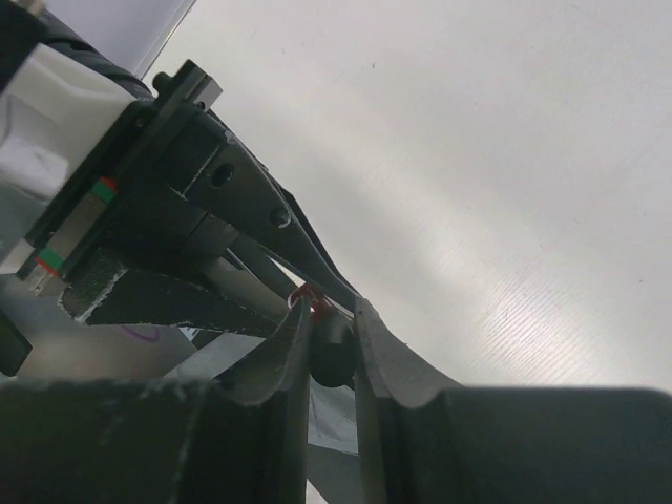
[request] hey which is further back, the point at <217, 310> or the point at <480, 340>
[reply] the point at <480, 340>
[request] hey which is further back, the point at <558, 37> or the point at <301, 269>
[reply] the point at <558, 37>
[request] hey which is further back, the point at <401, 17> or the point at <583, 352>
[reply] the point at <401, 17>
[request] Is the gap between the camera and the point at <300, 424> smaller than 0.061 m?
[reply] no
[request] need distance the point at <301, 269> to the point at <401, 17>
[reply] 0.459 m
